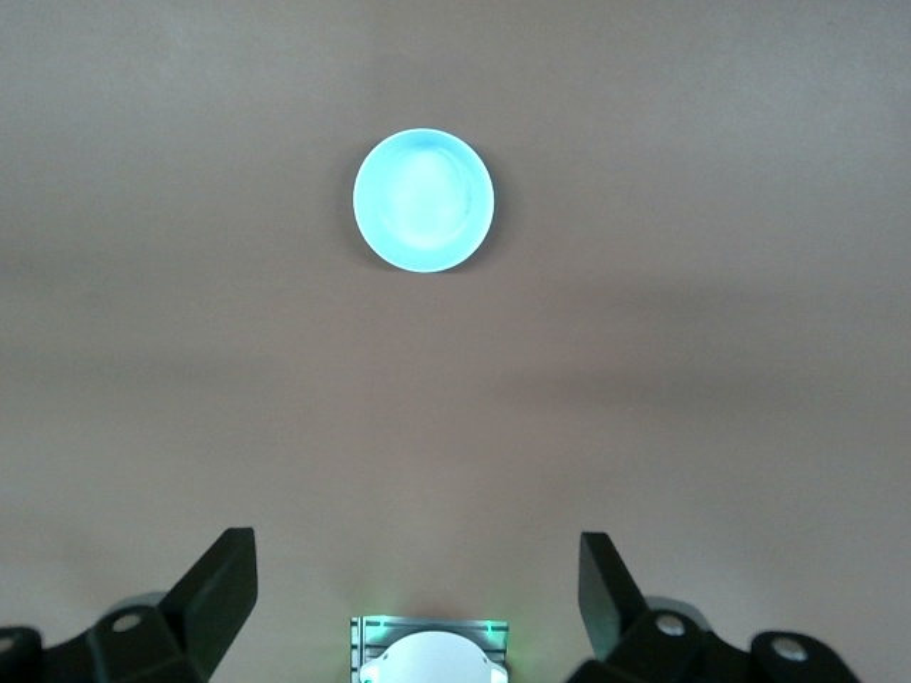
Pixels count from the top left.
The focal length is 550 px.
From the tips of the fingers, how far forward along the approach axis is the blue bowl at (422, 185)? 35.9 centimetres.
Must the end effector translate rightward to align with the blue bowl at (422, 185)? No.
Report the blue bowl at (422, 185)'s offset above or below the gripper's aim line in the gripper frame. Up: 16.3 centimetres.
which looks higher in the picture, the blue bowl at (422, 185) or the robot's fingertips The blue bowl at (422, 185).
